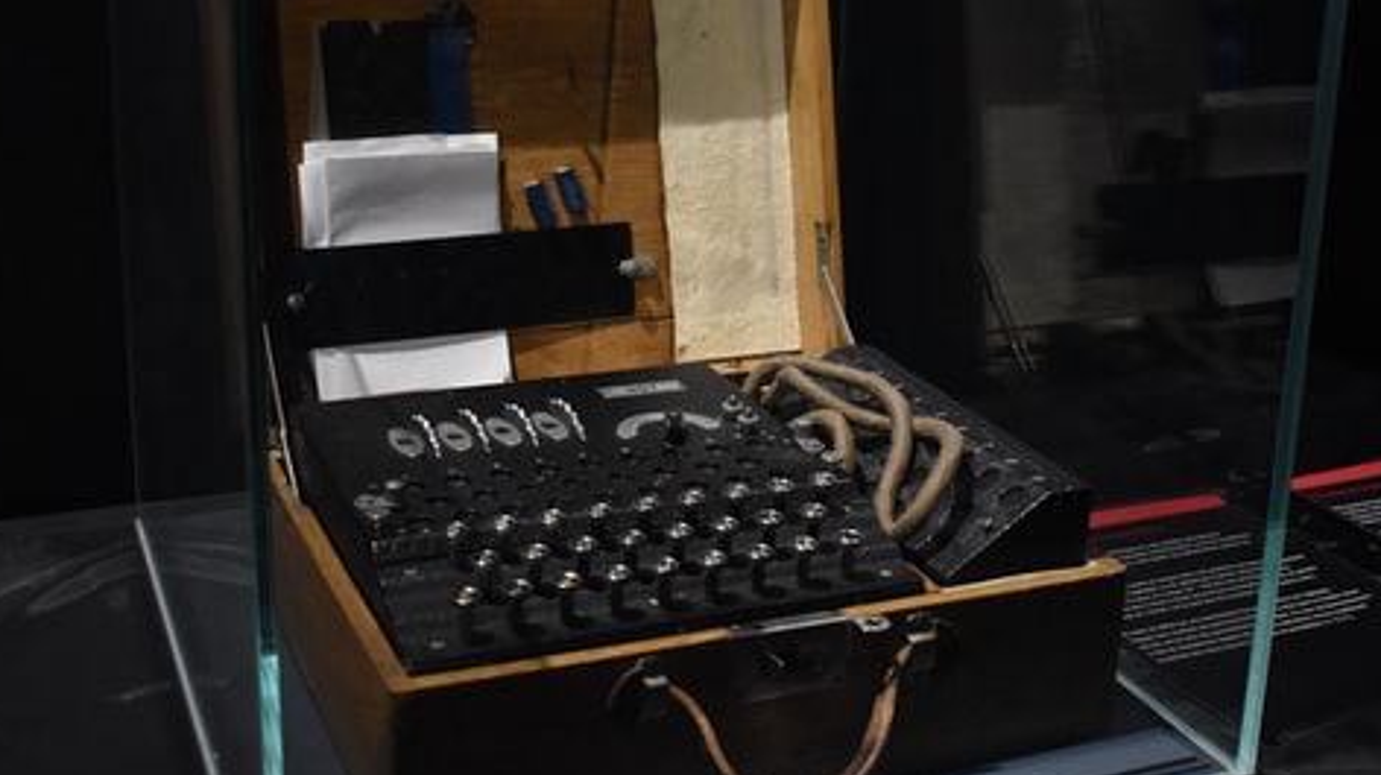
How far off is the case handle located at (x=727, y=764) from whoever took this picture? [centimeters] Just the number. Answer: 134
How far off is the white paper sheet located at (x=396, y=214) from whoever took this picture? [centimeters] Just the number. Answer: 161
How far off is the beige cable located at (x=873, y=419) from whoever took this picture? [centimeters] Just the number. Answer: 152
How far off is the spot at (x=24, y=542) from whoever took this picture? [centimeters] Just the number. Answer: 172
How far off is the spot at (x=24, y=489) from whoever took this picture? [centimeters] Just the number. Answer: 174
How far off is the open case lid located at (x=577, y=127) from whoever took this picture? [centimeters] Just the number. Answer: 168
